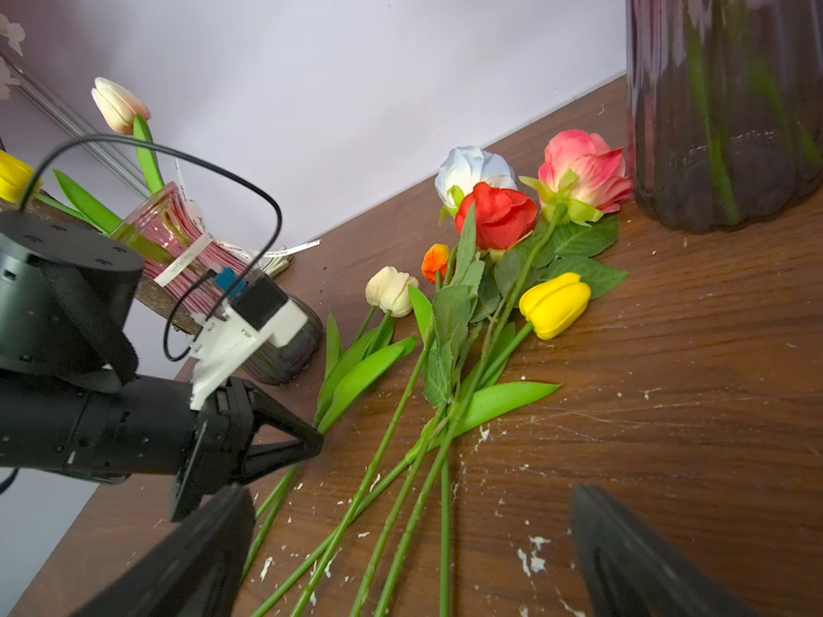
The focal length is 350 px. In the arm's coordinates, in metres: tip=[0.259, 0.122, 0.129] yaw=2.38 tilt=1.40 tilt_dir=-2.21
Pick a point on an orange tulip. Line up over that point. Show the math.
Orange tulip: pixel (437, 258)
Spot straight below the gripper: (550, 612)
Error right in the picture ≈ -0.010 m
Error up in the picture ≈ 0.244 m
Picture right, in the arm's axes = (cos(yaw), sin(yaw)) = (cos(2.38), sin(2.38)) = (-0.724, 0.690)
Picture up, in the arm's axes = (-sin(yaw), cos(yaw)) = (-0.690, -0.724)
Move = error right × picture right + error up × picture up = -0.010 × (-0.724, 0.690) + 0.244 × (-0.690, -0.724) = (-0.161, -0.184) m
New position = tip + move = (0.259, 0.122) + (-0.161, -0.184) = (0.098, -0.062) m
Length of the move = √((-0.161)² + (-0.184)²) = 0.244 m
Lined up already (within 0.02 m)? 0.244 ≥ 0.02, so no
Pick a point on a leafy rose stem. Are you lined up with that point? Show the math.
Leafy rose stem: pixel (399, 410)
Spot straight below the gripper: (550, 612)
Error right in the picture ≈ -0.065 m
Error up in the picture ≈ 0.115 m
Picture right, in the arm's axes = (cos(yaw), sin(yaw)) = (cos(2.38), sin(2.38)) = (-0.724, 0.690)
Picture up, in the arm's axes = (-sin(yaw), cos(yaw)) = (-0.690, -0.724)
Move = error right × picture right + error up × picture up = -0.065 × (-0.724, 0.690) + 0.115 × (-0.690, -0.724) = (-0.032, -0.128) m
New position = tip + move = (0.259, 0.122) + (-0.032, -0.128) = (0.227, -0.006) m
Length of the move = √((-0.032)² + (-0.128)²) = 0.132 m
Lined up (within 0.02 m)? 0.132 ≥ 0.02, so no
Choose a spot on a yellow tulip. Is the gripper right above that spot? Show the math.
Yellow tulip: pixel (553, 303)
Spot straight below the gripper: (550, 612)
Error right in the picture ≈ 0.061 m
Error up in the picture ≈ 0.135 m
Picture right, in the arm's axes = (cos(yaw), sin(yaw)) = (cos(2.38), sin(2.38)) = (-0.724, 0.690)
Picture up, in the arm's axes = (-sin(yaw), cos(yaw)) = (-0.690, -0.724)
Move = error right × picture right + error up × picture up = 0.061 × (-0.724, 0.690) + 0.135 × (-0.690, -0.724) = (-0.137, -0.056) m
New position = tip + move = (0.259, 0.122) + (-0.137, -0.056) = (0.122, 0.066) m
Length of the move = √((-0.137)² + (-0.056)²) = 0.148 m
Lined up (within 0.02 m)? 0.148 ≥ 0.02, so no
